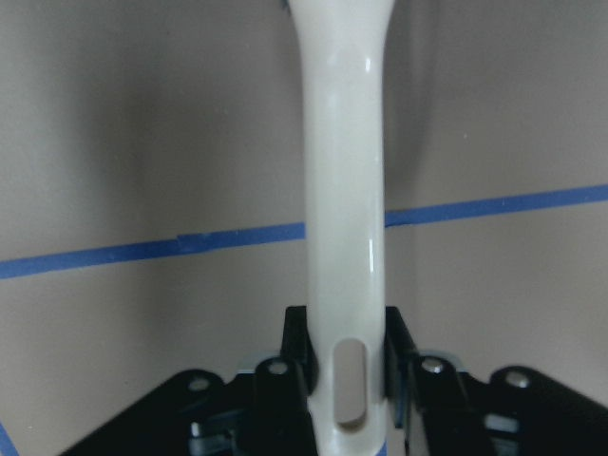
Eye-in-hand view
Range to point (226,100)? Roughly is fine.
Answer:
About 21 cm
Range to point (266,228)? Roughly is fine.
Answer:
About 24 cm
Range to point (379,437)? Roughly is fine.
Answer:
About 14 cm
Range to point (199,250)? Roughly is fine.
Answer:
About 24 cm
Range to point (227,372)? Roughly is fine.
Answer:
About 27 cm
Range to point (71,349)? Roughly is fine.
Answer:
About 26 cm
